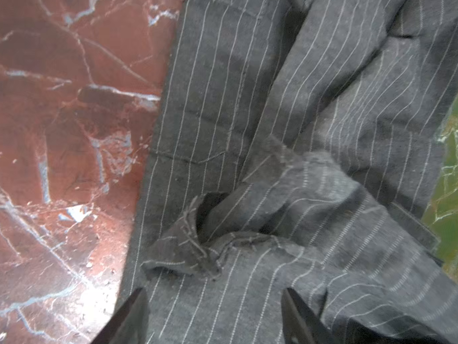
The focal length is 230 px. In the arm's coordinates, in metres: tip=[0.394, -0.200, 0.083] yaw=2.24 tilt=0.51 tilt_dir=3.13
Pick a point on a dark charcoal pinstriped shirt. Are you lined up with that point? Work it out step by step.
Dark charcoal pinstriped shirt: at (320, 68)
Where the gripper would land: (179, 241)
Gap right in the picture ≈ 0.099 m
Gap up in the picture ≈ 0.117 m
Picture right, in the arm's axes = (cos(yaw), sin(yaw)) = (cos(2.24), sin(2.24)) = (-0.620, 0.784)
Picture up, in the arm's axes = (-sin(yaw), cos(yaw)) = (-0.784, -0.620)
Move = gap right × picture right + gap up × picture up = 0.099 × (-0.620, 0.784) + 0.117 × (-0.784, -0.620) = (-0.153, 0.005) m
New position = tip + move = (0.394, -0.200) + (-0.153, 0.005) = (0.241, -0.195) m
Length of the move = √((-0.153)² + 0.005²) = 0.153 m
Lined up (within 0.02 m)? 0.153 ≥ 0.02, so no
